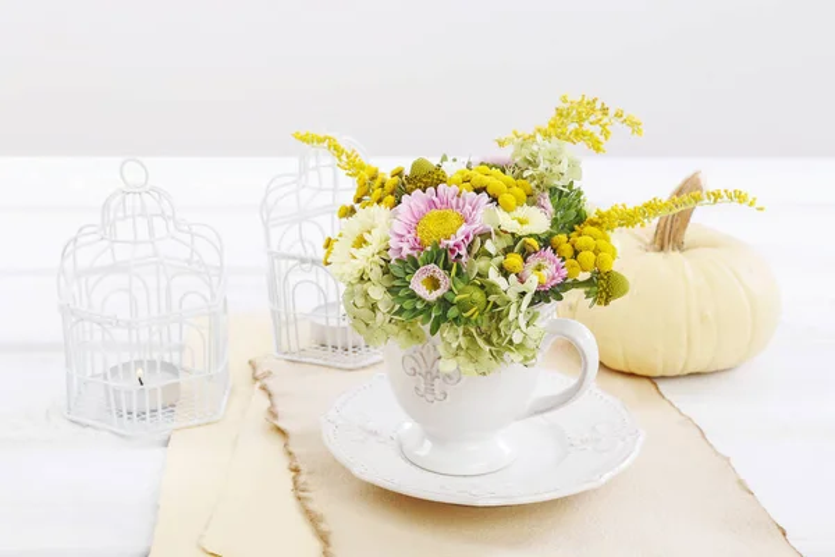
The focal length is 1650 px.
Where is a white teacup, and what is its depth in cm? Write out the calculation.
Position in the image: (476, 403)
Edges: (401, 428), (596, 361)
Apparent size = √((596 - 401)² + (428 - 361)²) = 206 px
Real size ≈ 10.3 cm
Depth = focal length × real size / apparent size = 1650 × 10.3 / 206 = 82.5 cm
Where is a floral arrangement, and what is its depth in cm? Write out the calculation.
Position in the image: (486, 238)
Edges: (344, 284), (741, 192)
Apparent size = √((741 - 344)² + (284 - 192)²) = 408 px
Real size ≈ 19.2 cm
Depth = focal length × real size / apparent size = 1650 × 19.2 / 408 = 77.6 cm
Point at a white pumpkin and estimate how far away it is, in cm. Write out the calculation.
Position in the image: (682, 301)
Edges: (562, 315), (774, 281)
Apparent size = √((774 - 562)² + (315 - 281)²) = 215 px
Real size ≈ 12.9 cm
Depth = focal length × real size / apparent size = 1650 × 12.9 / 215 = 99.0 cm
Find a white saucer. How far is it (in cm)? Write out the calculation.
Position in the image: (528, 479)
Edges: (327, 446), (639, 449)
Apparent size = √((639 - 327)² + (449 - 446)²) = 312 px
Real size ≈ 16.1 cm
Depth = focal length × real size / apparent size = 1650 × 16.1 / 312 = 85.1 cm
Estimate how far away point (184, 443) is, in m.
0.896
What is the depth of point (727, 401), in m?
0.971
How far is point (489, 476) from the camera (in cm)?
82.6
